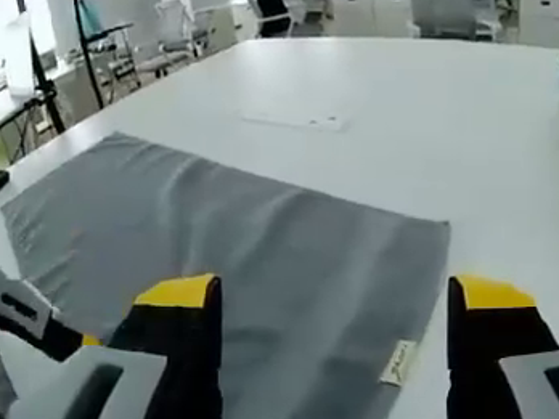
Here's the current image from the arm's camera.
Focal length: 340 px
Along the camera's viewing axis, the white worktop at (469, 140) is 16.7 in out.
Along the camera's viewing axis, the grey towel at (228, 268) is 13.5 in out.
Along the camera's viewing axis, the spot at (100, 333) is 11.8 in out.
